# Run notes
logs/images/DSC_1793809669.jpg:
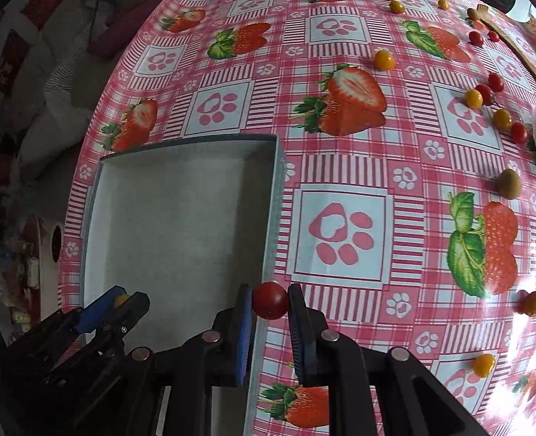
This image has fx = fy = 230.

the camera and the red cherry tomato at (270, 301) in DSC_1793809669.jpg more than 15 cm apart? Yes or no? no
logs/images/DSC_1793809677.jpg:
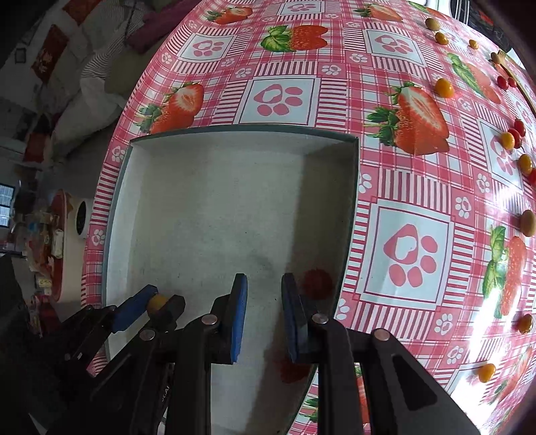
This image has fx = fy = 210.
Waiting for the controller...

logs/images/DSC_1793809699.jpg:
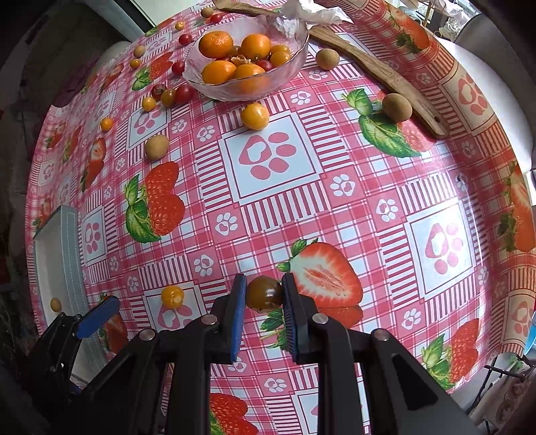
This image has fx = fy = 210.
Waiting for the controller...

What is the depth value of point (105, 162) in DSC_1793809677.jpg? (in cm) 16.2 cm or so.
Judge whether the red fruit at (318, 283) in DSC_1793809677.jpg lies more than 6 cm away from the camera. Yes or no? yes
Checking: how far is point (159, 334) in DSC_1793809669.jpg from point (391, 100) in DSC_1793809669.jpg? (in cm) 30.3 cm
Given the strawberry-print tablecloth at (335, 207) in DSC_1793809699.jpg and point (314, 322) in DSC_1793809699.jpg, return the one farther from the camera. The strawberry-print tablecloth at (335, 207) in DSC_1793809699.jpg is more distant.
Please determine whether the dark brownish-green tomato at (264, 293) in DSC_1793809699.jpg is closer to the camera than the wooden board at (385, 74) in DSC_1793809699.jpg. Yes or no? yes
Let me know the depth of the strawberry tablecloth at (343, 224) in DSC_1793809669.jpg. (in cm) The camera is 16.1 cm from the strawberry tablecloth at (343, 224) in DSC_1793809669.jpg.
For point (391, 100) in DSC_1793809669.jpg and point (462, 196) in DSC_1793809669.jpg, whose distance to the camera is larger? I think point (391, 100) in DSC_1793809669.jpg.
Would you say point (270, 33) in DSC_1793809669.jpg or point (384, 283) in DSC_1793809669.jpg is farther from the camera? The more distant is point (270, 33) in DSC_1793809669.jpg.
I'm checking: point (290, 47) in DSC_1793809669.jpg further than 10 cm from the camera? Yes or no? yes
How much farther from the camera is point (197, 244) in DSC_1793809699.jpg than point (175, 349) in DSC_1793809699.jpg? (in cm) 11.0 cm farther.
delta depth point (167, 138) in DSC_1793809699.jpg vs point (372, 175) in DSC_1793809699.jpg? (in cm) About 3.7 cm.
